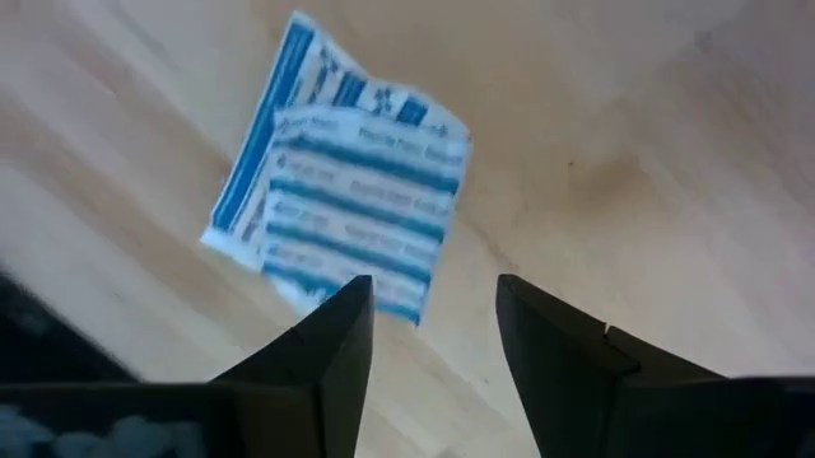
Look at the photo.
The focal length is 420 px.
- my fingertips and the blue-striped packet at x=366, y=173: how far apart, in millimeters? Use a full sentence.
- The blue-striped packet at x=366, y=173 is located 42 millimeters from the end effector's fingertips.
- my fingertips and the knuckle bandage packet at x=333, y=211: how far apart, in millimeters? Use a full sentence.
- The knuckle bandage packet at x=333, y=211 is located 44 millimeters from the end effector's fingertips.
